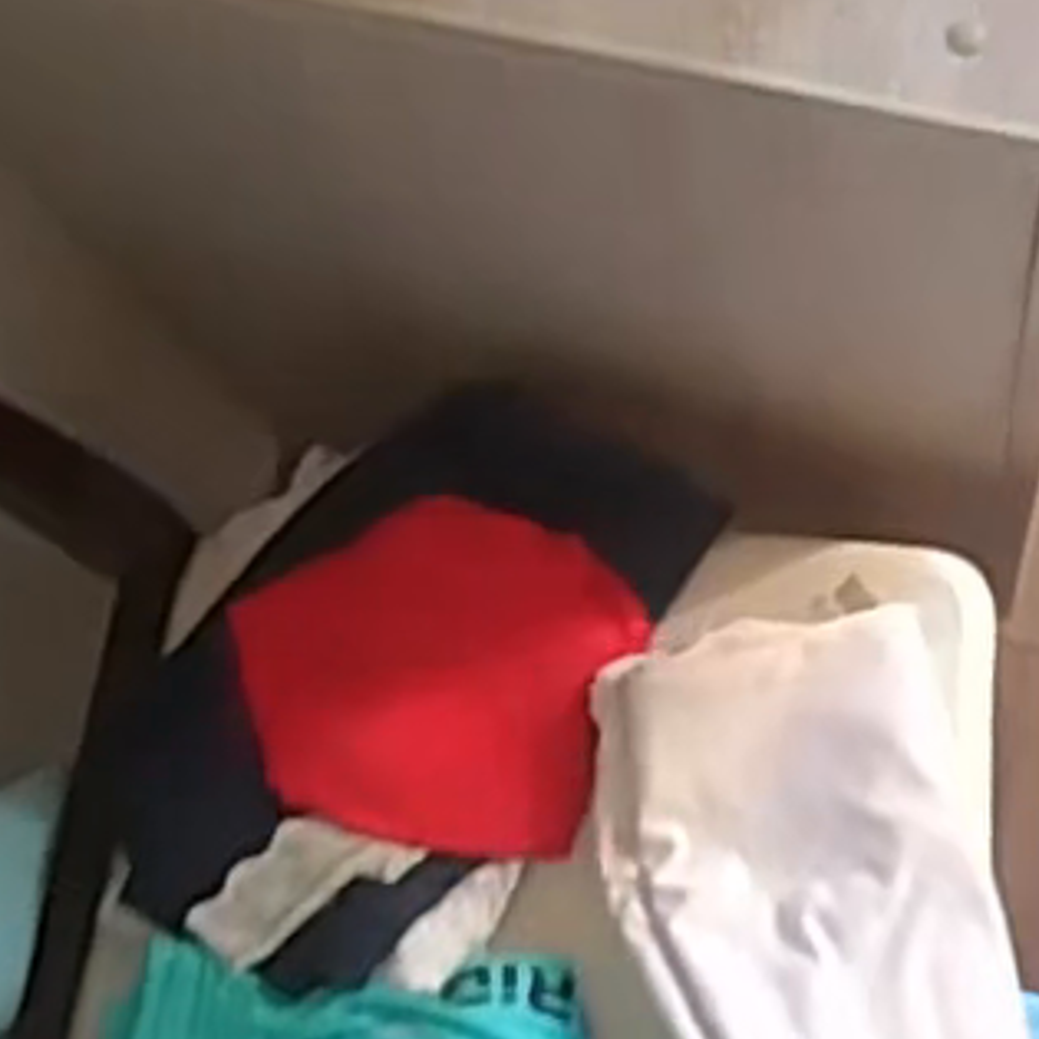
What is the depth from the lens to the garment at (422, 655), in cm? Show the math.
Edge pixels: (549, 406), (267, 986)
Physical size across the view: about 28.6 cm
Size in pixels = sqrt((549 - 267)^2 + (986 - 406)^2) = 645 px
Focal length: about 1910 px
Distance = focal length * physical size / size in pixels = 1910 * 28.6 / 645 = 84.7 cm
